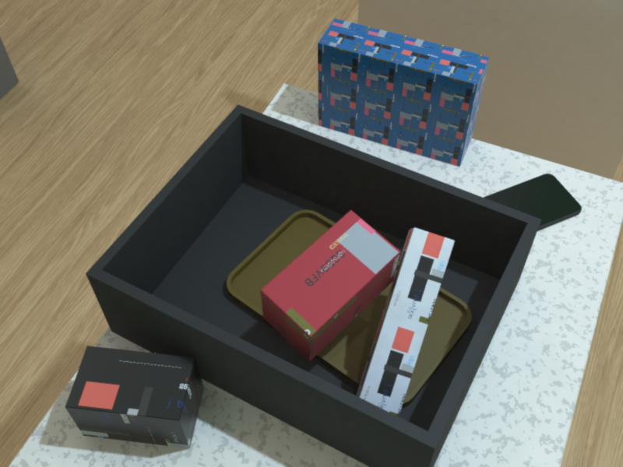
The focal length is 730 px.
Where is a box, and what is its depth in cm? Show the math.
Location: (136, 396)
Edge pixels: (71, 388), (200, 404)
Size in the image = √((200 − 71)² + (404 − 388)²) = 130 px
Real size ≈ 13.4 cm
Depth = focal length × real size / size in the image = 730 × 13.4 / 130 = 75.2 cm
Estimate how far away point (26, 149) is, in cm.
207.1
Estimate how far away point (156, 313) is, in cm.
75.8
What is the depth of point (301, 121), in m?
1.09
